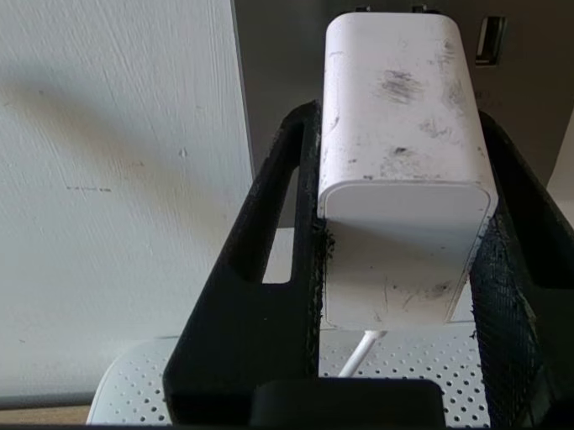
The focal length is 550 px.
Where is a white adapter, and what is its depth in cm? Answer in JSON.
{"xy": [406, 177], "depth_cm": 9.0}
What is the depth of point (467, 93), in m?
0.105
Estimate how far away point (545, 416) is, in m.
0.068
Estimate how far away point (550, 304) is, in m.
0.077
